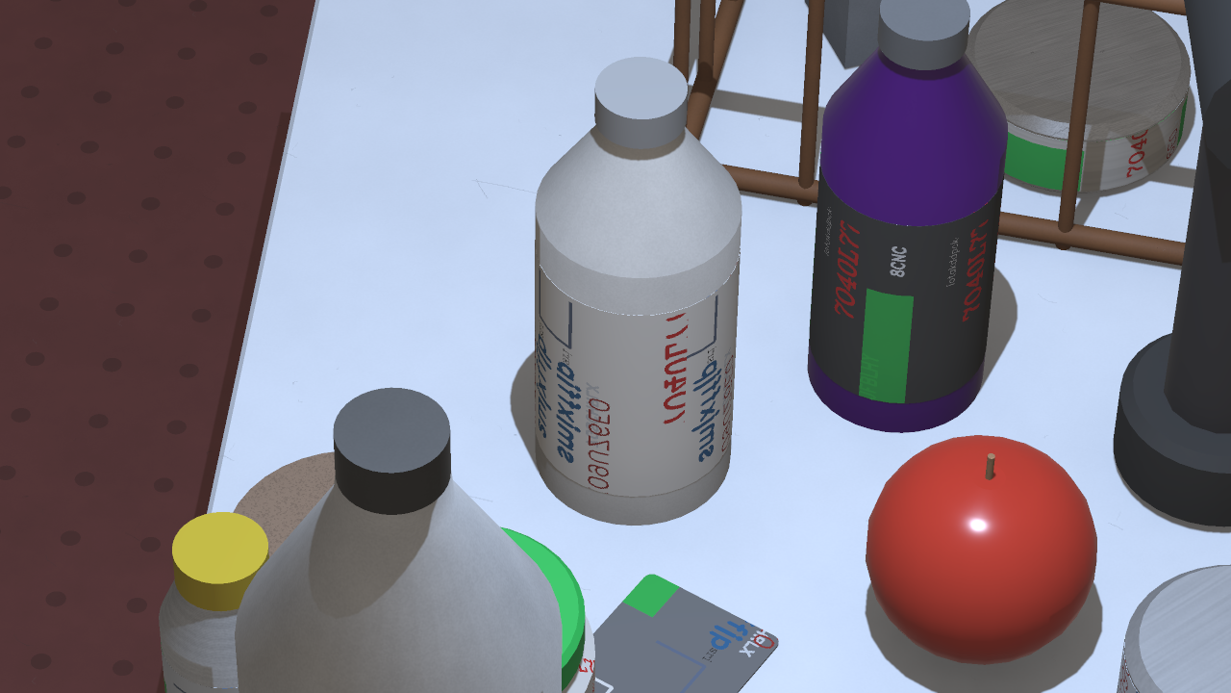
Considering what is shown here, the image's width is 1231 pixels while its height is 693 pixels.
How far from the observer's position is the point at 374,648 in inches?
45.30

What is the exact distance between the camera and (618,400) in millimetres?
1486

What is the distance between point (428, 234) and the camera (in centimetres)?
162.9

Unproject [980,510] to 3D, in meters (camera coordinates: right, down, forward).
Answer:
(0.119, 0.053, 1.443)

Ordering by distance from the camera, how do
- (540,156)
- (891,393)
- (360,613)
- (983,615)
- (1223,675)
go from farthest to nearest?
(540,156) → (891,393) → (983,615) → (1223,675) → (360,613)

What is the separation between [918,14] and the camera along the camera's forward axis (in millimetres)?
1461

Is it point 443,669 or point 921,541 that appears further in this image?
point 921,541

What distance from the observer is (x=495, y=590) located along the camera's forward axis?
1162mm

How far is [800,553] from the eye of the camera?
1.52 m

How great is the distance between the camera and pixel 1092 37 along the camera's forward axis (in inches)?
61.14

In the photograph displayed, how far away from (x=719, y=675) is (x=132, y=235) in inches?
50.49

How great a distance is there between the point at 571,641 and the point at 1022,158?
0.37 metres

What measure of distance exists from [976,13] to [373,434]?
63.8 cm

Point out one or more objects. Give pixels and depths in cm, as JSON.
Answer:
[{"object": "can", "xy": [1119, 94], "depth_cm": 163.5}]

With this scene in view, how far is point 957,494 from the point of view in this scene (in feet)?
4.75

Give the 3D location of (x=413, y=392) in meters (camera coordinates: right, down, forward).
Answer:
(-0.052, 0.012, 1.143)

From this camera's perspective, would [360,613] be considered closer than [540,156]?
Yes

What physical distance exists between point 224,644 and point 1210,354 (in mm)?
352
